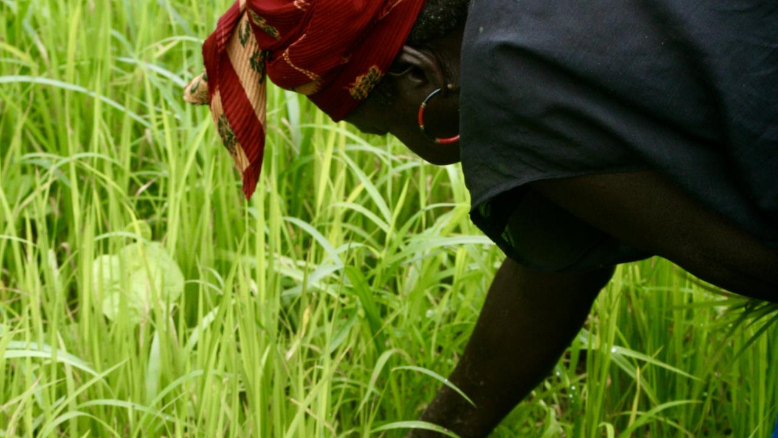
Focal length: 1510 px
the large hoop earring observed depth: 155 centimeters
depth reading for the spot at column 341, row 30: 147 centimeters
the spot at column 581, row 236 depth value: 169 centimeters
the spot at column 620, row 77 distance from viewpoint: 137 centimeters
